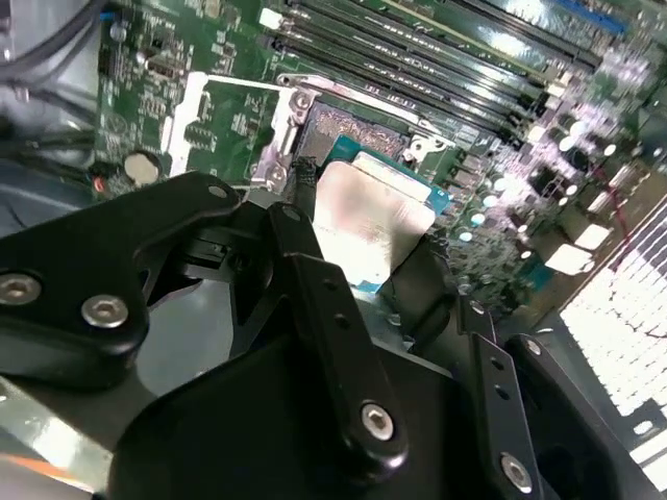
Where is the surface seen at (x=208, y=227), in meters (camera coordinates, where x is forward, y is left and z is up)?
(0.098, 0.029, 0.005)

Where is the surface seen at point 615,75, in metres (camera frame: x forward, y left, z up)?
(0.218, -0.151, 0.092)

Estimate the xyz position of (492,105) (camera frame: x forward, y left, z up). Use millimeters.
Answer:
(226, -88, 78)

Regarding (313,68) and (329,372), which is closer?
(329,372)

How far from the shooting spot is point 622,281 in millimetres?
230

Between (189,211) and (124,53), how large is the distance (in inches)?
6.94

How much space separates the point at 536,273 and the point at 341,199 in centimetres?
20.6

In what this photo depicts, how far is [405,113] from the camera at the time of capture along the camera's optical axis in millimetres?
230

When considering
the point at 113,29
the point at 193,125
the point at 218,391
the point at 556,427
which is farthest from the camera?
the point at 193,125

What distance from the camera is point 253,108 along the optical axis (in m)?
0.232

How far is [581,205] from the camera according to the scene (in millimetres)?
254

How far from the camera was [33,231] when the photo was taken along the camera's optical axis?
0.221 feet

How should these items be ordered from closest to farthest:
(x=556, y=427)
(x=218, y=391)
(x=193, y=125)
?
(x=218, y=391) < (x=556, y=427) < (x=193, y=125)

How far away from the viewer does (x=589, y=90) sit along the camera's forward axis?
0.223 metres

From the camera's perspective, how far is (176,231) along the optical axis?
0.284 feet

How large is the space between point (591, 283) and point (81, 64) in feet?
1.076

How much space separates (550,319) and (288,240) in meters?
0.239

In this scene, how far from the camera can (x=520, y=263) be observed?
290mm

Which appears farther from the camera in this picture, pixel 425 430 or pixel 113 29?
pixel 113 29

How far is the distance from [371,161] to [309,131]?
10.6 centimetres

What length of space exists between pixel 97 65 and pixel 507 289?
30.1 cm

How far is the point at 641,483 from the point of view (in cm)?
8.0

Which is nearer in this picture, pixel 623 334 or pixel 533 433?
pixel 533 433
